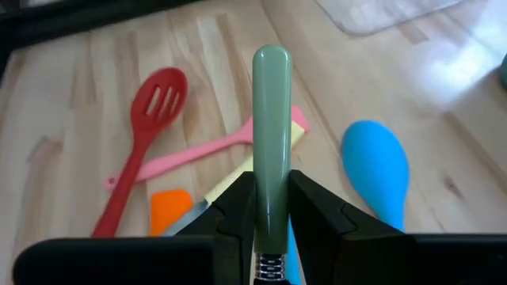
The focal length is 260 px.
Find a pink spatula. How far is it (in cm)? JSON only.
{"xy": [196, 153], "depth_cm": 25.8}
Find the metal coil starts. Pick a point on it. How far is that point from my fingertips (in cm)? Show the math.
Where the fingertips would meet: at (277, 186), depth ≈ 10.9 cm
Metal coil starts: at (270, 267), depth ≈ 9.7 cm
Ahead = object depth - fingertip depth = 9.7 - 10.9 = -1.2 cm
Right of the fingertips ≈ -0.4 cm
Down from the fingertips ≈ 2.9 cm
Straight-line distance = √(ahead² + right² + down²) = √((-1.2)² + (-0.4)² + 2.9²) = 3.2 cm
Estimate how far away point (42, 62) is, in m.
0.360
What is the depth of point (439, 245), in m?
0.035
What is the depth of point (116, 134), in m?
0.283
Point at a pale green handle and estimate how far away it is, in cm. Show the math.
Location: (270, 119)
Opposite edges: (272, 45), (272, 253)
Apparent span = 253 - 45 = 208 px
Physical span ≈ 8.0 cm
Depth = focal length × physical span / apparent span = 260 × 8.0 / 208 = 10.0 cm
